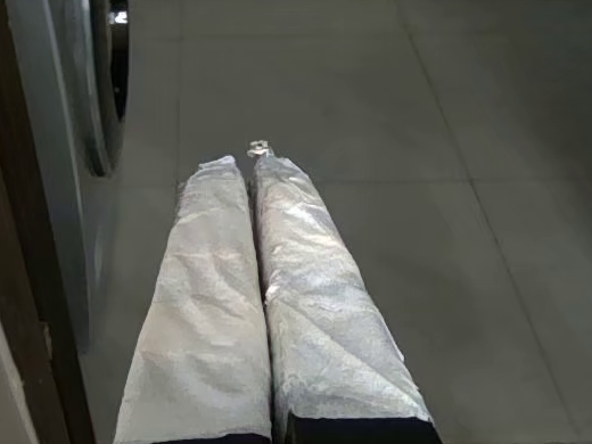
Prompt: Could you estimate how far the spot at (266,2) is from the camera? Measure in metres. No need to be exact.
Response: 2.18 metres.

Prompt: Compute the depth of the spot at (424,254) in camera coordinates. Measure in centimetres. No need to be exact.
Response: 147 centimetres.

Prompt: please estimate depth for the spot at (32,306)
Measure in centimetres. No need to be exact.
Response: 69 centimetres.

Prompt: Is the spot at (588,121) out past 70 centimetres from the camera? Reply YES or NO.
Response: YES.

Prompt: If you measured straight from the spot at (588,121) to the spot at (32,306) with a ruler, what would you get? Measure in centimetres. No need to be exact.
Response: 147 centimetres.

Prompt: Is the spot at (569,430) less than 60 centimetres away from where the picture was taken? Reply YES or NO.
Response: NO.

